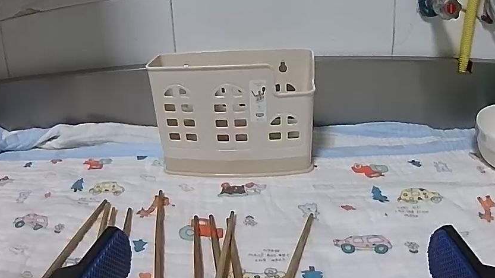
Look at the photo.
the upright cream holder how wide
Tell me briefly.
It's about 18.9 centimeters across.

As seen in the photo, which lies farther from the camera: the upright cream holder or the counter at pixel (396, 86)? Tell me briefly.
It would be the counter.

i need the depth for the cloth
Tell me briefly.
It's about 31.8 centimeters away.

